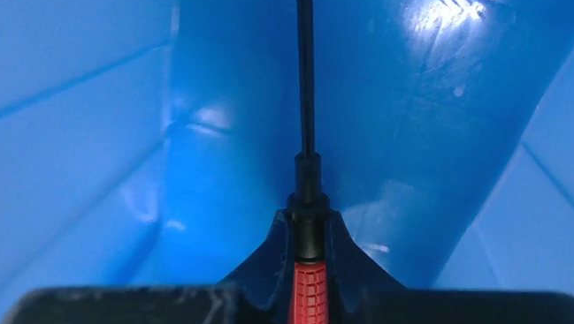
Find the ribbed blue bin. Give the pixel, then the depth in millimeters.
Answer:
[65, 145], 101 millimeters

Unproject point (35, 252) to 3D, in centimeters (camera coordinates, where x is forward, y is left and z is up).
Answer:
(10.2, 6.4, -2.3)

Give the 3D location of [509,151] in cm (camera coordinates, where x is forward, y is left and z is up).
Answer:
(13.5, -8.3, 0.4)

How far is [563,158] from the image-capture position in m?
0.108

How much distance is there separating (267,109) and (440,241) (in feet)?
0.301

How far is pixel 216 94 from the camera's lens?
147 mm

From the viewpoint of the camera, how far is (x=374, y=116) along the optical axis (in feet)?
0.458

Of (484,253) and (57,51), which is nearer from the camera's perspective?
(57,51)

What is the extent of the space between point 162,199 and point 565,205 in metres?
0.151

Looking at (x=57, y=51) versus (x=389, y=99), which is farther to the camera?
(x=389, y=99)

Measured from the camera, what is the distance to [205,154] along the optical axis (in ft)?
0.525

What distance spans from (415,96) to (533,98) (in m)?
0.040

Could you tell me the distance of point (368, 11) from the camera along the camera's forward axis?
0.124 meters

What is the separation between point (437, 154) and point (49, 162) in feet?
0.406

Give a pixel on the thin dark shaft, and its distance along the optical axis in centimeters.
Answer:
(303, 56), 12.6 centimeters

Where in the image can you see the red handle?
(309, 305)

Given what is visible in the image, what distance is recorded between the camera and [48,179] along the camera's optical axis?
0.099 m

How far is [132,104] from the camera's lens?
0.419ft

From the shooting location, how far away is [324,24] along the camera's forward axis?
128 millimetres

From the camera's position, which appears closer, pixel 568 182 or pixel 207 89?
pixel 568 182
